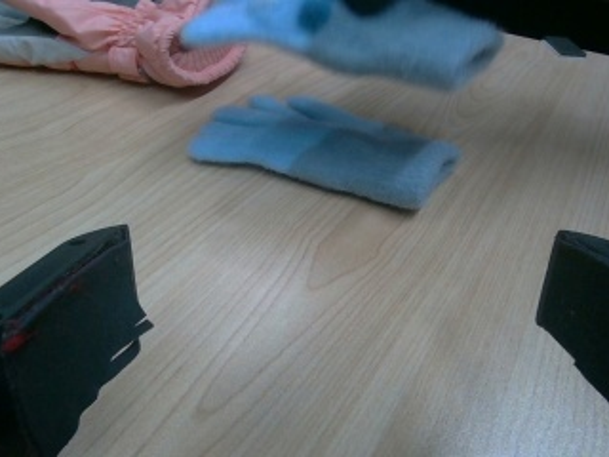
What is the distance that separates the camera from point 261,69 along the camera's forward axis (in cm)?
31.1

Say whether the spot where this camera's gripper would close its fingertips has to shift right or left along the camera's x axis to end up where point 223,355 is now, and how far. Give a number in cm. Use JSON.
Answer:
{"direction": "left", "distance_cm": 3.5}

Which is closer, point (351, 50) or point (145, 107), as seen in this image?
point (351, 50)

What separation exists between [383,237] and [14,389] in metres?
0.15

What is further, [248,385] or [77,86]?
[77,86]

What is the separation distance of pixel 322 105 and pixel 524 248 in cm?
13.7

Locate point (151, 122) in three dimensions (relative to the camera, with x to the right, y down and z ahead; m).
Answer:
(-0.092, -0.063, 0.246)

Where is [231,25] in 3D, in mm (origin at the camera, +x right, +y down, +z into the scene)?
(-31, -85, 172)

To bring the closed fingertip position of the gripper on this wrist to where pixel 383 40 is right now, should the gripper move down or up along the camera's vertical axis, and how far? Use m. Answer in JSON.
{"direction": "up", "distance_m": 0.081}

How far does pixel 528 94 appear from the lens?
0.972ft

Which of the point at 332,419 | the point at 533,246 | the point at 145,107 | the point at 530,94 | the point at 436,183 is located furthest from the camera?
the point at 530,94

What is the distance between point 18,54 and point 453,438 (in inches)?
13.50

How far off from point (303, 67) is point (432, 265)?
0.21 m

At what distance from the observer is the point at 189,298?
6.01 inches

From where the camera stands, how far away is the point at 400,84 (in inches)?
11.77

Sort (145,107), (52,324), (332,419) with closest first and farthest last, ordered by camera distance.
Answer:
(52,324) < (332,419) < (145,107)

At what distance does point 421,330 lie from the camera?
14.6cm

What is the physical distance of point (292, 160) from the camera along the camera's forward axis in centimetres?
20.3

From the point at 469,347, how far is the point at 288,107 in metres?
0.17

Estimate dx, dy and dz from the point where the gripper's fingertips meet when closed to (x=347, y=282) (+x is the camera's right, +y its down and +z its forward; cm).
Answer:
(0.9, 1.3, 4.7)

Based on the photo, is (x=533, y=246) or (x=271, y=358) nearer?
(x=271, y=358)

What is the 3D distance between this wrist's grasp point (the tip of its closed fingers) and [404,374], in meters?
0.05

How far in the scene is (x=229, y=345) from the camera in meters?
0.14

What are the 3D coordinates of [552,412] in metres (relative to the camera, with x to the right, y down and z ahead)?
(0.076, 0.056, 0.127)

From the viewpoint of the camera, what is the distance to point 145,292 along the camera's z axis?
0.15m

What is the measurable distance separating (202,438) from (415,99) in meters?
0.25

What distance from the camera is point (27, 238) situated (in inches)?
6.74
